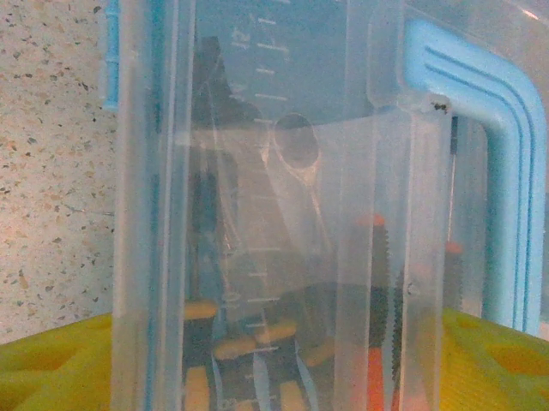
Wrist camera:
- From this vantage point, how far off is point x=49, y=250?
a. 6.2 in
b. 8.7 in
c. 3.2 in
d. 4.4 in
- a
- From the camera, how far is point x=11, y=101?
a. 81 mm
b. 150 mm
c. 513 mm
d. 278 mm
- b
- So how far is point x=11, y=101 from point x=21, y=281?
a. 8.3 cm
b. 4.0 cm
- a
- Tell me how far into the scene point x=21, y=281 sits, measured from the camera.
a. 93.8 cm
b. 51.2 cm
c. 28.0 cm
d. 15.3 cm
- d
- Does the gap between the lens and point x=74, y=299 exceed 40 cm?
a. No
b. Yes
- a
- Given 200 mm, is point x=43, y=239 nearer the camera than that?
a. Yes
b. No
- a
